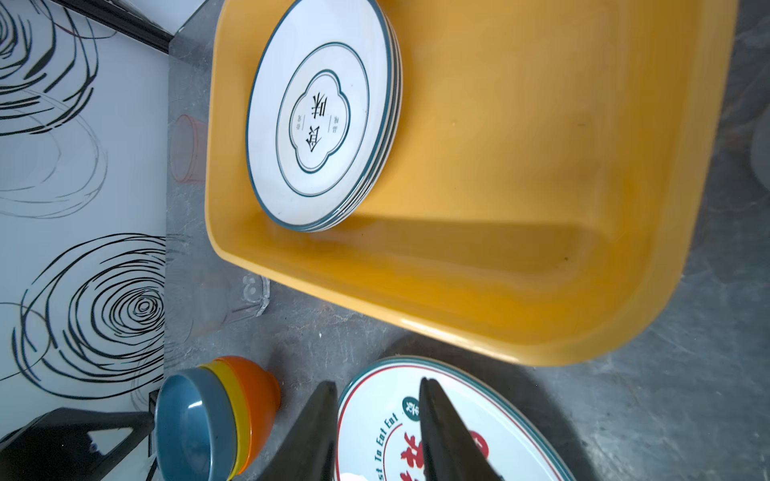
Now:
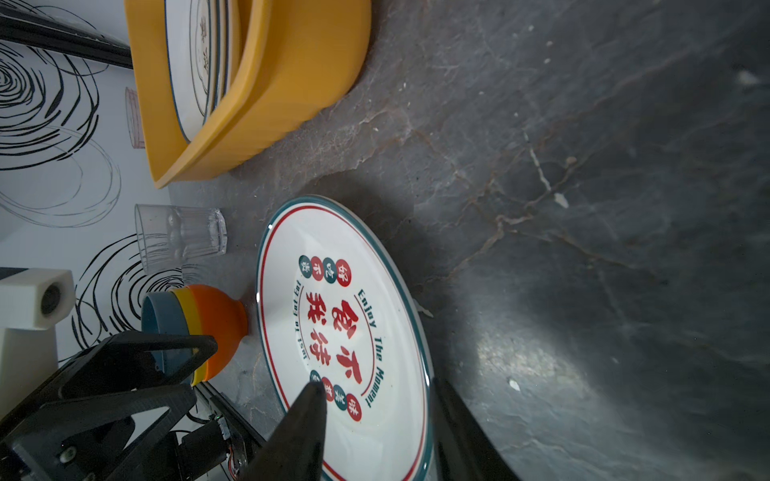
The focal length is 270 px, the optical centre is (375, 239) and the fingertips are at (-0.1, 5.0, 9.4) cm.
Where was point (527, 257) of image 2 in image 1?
out of view
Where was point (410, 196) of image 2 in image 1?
[592, 423]
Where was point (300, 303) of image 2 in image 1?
[392, 437]
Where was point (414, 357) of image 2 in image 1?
out of view
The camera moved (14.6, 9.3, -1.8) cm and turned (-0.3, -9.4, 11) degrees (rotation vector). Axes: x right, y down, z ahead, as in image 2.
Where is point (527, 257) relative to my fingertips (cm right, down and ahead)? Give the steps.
Same point in image 1: out of view, so can't triangulate
Depth by eye ≈ 11.1 cm
Right of the camera = (x - centre x) · depth / focal length = (527 - 375) · 11.1 / 270 = 6.2 cm
Down from the camera = (y - centre y) · depth / focal length = (257 - 239) · 11.1 / 270 = 0.7 cm
Offset = (right, down, depth) - fingertips = (6.2, 0.7, 11.1) - (-0.1, 5.0, 9.4) = (6.3, -4.3, 1.7) cm
Between the fingers? no
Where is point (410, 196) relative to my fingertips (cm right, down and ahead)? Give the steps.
Same point in image 1: (592, 423)
Lens distortion: small
With the camera's turn undone = (592, 423) rotated by (0.3, 9.4, -11) degrees = (715, 397)
Parallax in x = 715 - 410 = 305 px
Pixels from centre = 715 - 375 = 340 px
Depth = (focal length · move right - pixels from centre · move ahead) / parallax = (270 · 14.6 - 340 · (-1.8)) / 305 = (3942 - (-612)) / 305 = 4554 / 305 = 14.9 cm
Right of the camera ≈ 1.9 cm
Down from the camera ≈ -2.2 cm
Offset = (right, down, depth) - fingertips = (1.9, -2.2, 14.9) - (-0.1, 5.0, 9.4) = (2.0, -7.2, 5.5) cm
Between the fingers? no
